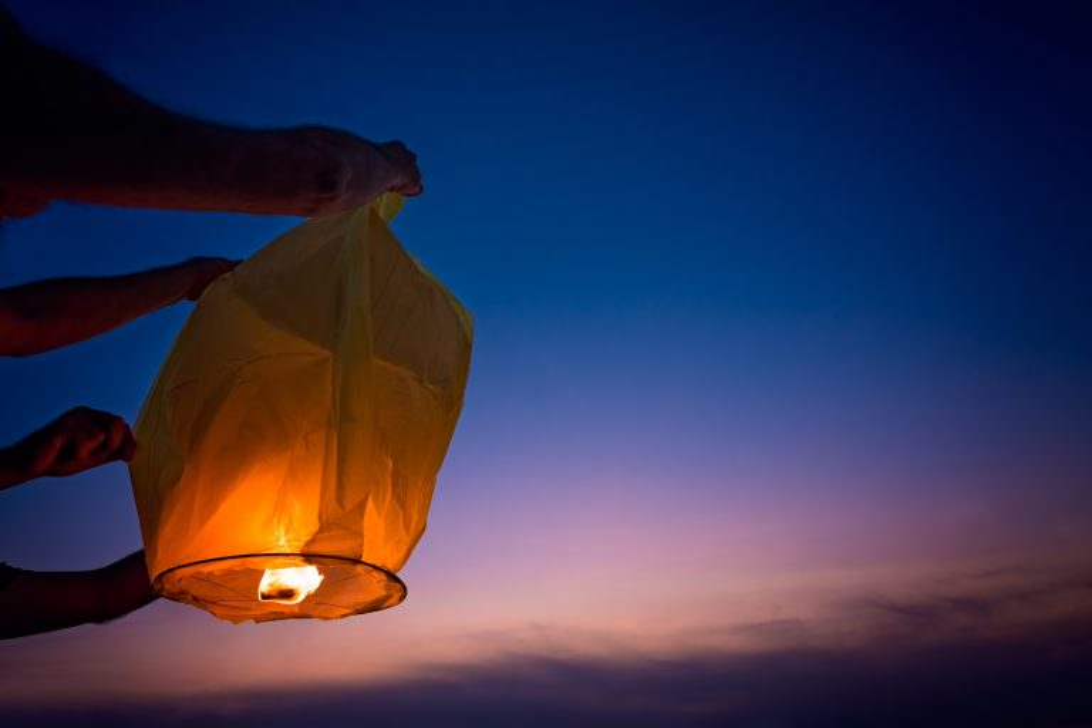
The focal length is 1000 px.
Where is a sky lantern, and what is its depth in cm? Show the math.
Pixel: (300, 424)
Edges: (219, 616), (398, 198)
Size in pixels = √((398 − 219)² + (616 − 198)²) = 455 px
True size ≈ 78.6 cm
Distance from the camera = focal length × true size ÷ size in pixels = 1000 × 78.6 ÷ 455 = 172.7 cm
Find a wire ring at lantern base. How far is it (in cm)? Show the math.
Pixel: (246, 573)
Edges: (152, 585), (405, 590)
Size in pixels = √((405 − 152)² + (590 − 585)²) = 253 px
True size ≈ 47.5 cm
Distance from the camera = focal length × true size ÷ size in pixels = 1000 × 47.5 ÷ 253 = 187.7 cm
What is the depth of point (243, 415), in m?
1.701
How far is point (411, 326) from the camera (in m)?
1.842
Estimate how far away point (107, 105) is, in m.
1.031
